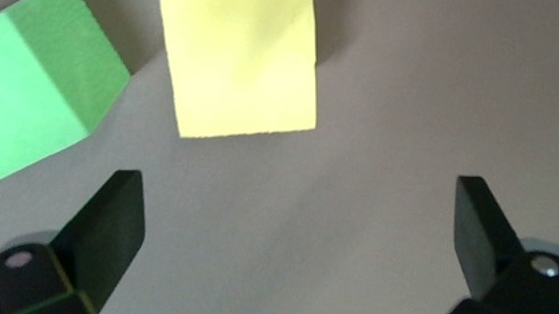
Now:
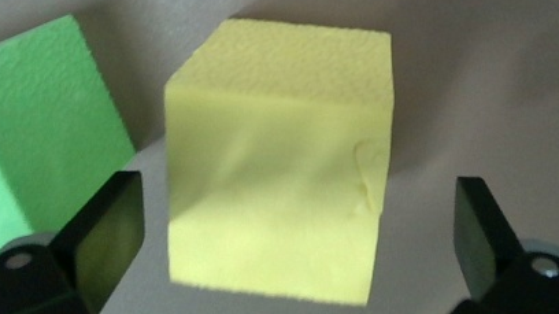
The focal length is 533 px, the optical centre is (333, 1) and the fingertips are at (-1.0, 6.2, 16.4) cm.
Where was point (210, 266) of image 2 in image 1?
[206, 121]
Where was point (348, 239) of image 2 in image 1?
[296, 83]
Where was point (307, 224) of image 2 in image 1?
[267, 79]
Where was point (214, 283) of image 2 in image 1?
[211, 132]
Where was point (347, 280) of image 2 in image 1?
[299, 112]
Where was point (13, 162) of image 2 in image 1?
[55, 73]
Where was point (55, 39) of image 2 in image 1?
out of view
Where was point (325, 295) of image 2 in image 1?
[287, 126]
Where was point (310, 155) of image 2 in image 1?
[263, 30]
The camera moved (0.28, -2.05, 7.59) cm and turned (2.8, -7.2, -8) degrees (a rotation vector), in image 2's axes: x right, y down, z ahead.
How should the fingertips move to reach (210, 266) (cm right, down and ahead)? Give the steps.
Same point in image 1: (206, 121)
Lens distortion: small
Corrected for the turn = (206, 121) rotated by (-2.8, 7.2, 8) degrees = (257, 131)
Shift in y = 131 - 266 = -135 px
Pixels from centre = 131 - 1 = 130 px
Depth = (focal length × move down - pixels from centre × move ahead) / shift = (533 × (-2.05) - 130 × 7.59) / (-135) = (-1092.65 - 986.7) / (-135) = -2079.35 / (-135) = 15.4 cm
Right of the camera = (x - centre x) × depth / focal length = (210 - 333) × 15.4 / 533 = -3.6 cm
Down from the camera = (y - centre y) × depth / focal length = (266 - 1) × 15.4 / 533 = 7.7 cm
From the fingertips = (right, down, depth) - fingertips = (-3.6, 7.7, 15.4) - (-1.0, 6.2, 16.4) = (-2.6, 1.5, -1.0) cm
If I closed now, would that point be between the fingertips? maybe
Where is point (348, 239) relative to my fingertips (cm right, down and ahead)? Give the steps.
Same point in image 1: (296, 83)
Lens distortion: small
Corrected for the turn = (296, 83) rotated by (-2.8, 7.2, 8) degrees = (350, 108)
Shift in y = 108 - 239 = -131 px
Pixels from centre = 108 - 1 = 107 px
Depth = (focal length × move down - pixels from centre × move ahead) / shift = (533 × (-2.05) - 107 × 7.59) / (-131) = (-1092.65 - 812.13) / (-131) = -1904.78 / (-131) = 14.5 cm
Right of the camera = (x - centre x) × depth / focal length = (348 - 333) × 14.5 / 533 = 0.4 cm
Down from the camera = (y - centre y) × depth / focal length = (239 - 1) × 14.5 / 533 = 6.5 cm
From the fingertips = (right, down, depth) - fingertips = (0.4, 6.5, 14.5) - (-1.0, 6.2, 16.4) = (1.4, 0.3, -1.9) cm
If I closed now, would that point be between the fingertips? yes
